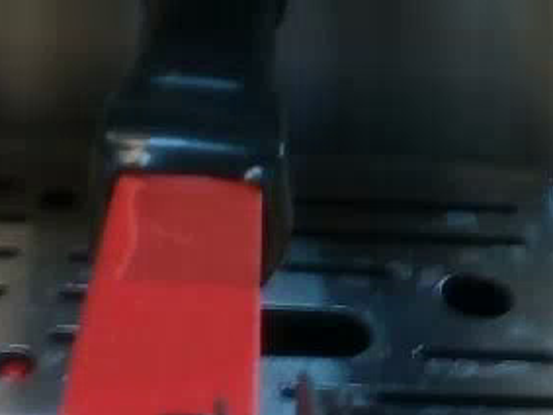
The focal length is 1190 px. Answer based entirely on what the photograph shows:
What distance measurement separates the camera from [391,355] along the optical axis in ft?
0.912

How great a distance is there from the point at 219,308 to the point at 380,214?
19.5 cm

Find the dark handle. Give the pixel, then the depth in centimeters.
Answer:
(206, 22), 19.2 centimeters

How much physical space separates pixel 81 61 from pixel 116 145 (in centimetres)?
17.7

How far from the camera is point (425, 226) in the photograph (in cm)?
32.4

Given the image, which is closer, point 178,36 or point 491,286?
point 178,36

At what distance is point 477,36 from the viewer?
329mm

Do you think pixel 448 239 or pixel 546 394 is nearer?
pixel 546 394

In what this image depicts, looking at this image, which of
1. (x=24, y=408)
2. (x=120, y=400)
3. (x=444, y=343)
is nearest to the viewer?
(x=120, y=400)

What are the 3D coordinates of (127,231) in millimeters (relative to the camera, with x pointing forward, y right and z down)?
(147, -18, 3)

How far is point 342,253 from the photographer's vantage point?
0.311 meters

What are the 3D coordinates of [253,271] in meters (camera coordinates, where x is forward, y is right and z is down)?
(0.141, -0.003, 0.008)

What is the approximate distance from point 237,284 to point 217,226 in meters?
0.012

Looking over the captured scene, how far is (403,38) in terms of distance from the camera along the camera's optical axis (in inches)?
12.91

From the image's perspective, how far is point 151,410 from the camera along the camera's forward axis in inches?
4.84

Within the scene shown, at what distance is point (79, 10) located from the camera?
32.2 centimetres

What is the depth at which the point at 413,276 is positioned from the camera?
0.304 metres

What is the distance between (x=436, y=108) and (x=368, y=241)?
0.048 meters
